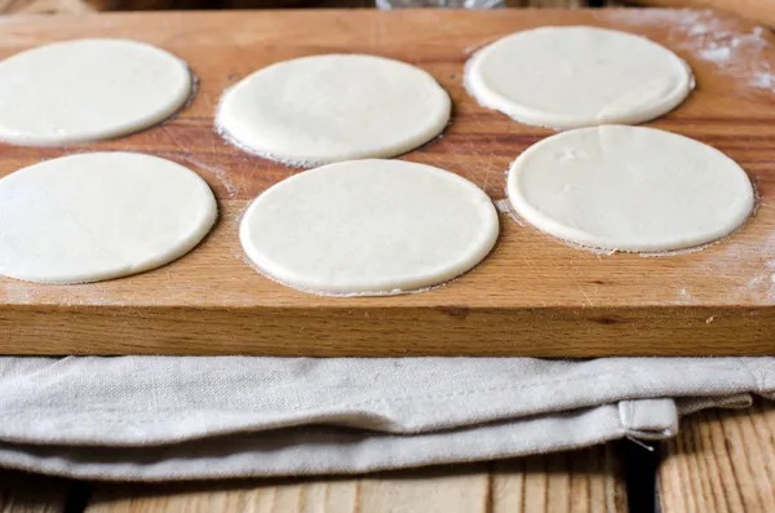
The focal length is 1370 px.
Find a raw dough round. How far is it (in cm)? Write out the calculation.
Pixel: (370, 228)
Endpoints: (240, 235), (496, 222)
Apparent size = √((496 - 240)² + (235 - 222)²) = 256 px
Actual size ≈ 9.0 cm
Depth = focal length × actual size / apparent size = 1370 × 9.0 / 256 = 48.2 cm
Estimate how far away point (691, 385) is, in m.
0.44
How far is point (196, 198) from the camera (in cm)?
49.5
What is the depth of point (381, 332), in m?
0.46
